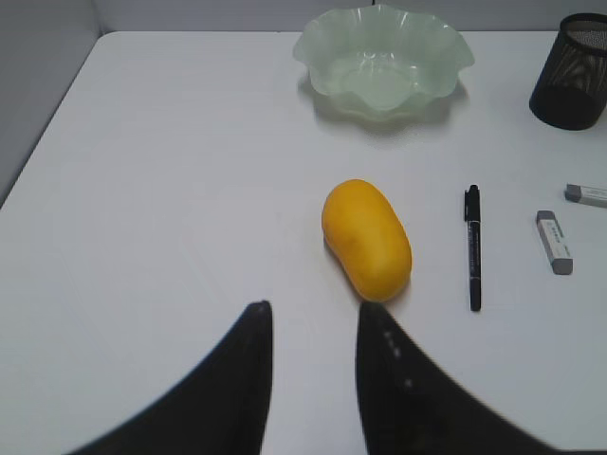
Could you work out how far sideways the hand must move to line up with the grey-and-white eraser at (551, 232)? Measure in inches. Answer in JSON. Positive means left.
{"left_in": -8.8}
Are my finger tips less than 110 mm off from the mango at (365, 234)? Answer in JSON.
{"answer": false}
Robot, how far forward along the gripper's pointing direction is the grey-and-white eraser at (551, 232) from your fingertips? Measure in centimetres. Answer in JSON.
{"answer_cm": 30.0}
